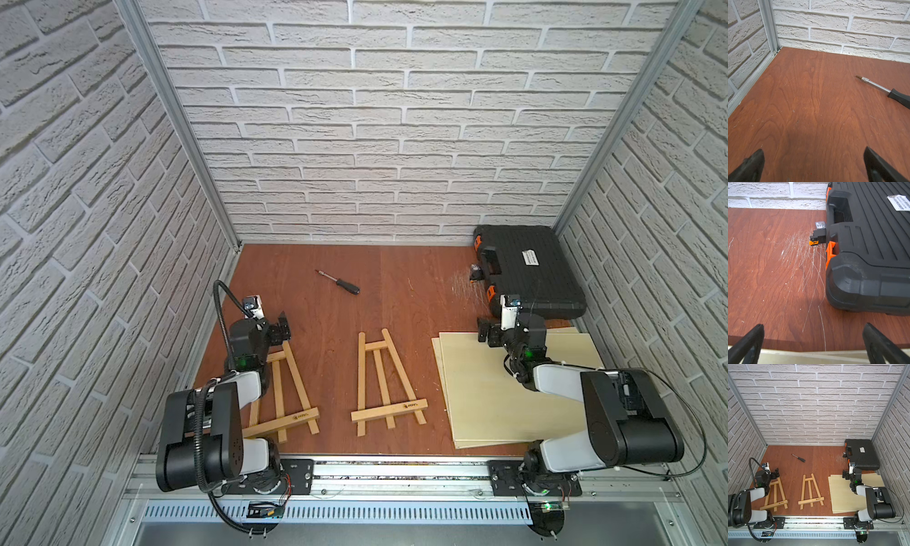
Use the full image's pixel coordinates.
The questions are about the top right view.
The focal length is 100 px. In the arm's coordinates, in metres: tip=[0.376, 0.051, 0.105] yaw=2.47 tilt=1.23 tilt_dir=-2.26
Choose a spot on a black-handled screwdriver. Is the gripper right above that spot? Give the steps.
Black-handled screwdriver: pixel (907, 102)
Where the gripper would land: (812, 171)
Gap right in the picture ≈ 0.230 m
Gap up in the picture ≈ 0.127 m
Picture right, in the arm's axes = (cos(yaw), sin(yaw)) = (cos(2.47), sin(2.47)) = (-0.783, 0.622)
Picture up, in the arm's axes = (-sin(yaw), cos(yaw)) = (-0.622, -0.783)
Move = gap right × picture right + gap up × picture up = 0.230 × (-0.783, 0.622) + 0.127 × (-0.622, -0.783) = (-0.259, 0.044) m
Target = tip + move = (0.376, 0.051) + (-0.259, 0.044) = (0.117, 0.095) m
Length of the move = √((-0.259)² + 0.044²) = 0.263 m
Lined up (within 0.02 m)? 0.263 ≥ 0.02, so no
